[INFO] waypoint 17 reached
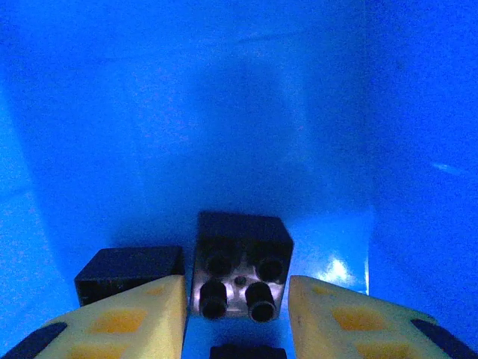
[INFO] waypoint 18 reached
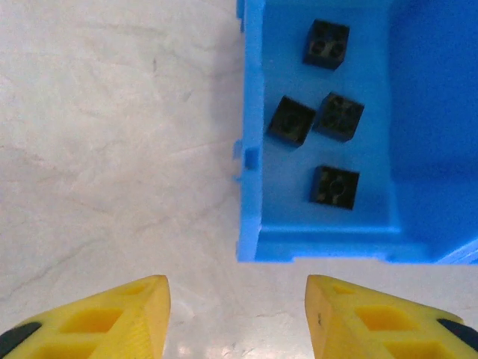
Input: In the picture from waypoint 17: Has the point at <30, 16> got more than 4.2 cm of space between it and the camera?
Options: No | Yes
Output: Yes
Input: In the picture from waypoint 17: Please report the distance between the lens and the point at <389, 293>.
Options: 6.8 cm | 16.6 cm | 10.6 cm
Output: 10.6 cm
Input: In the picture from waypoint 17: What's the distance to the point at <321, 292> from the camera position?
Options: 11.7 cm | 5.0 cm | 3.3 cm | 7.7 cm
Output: 7.7 cm
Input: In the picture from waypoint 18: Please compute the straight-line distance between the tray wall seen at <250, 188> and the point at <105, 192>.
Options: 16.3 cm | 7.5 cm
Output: 16.3 cm
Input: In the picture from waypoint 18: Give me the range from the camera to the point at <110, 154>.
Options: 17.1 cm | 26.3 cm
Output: 26.3 cm
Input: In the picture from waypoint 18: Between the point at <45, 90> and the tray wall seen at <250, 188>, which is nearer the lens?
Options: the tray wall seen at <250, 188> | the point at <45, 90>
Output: the tray wall seen at <250, 188>
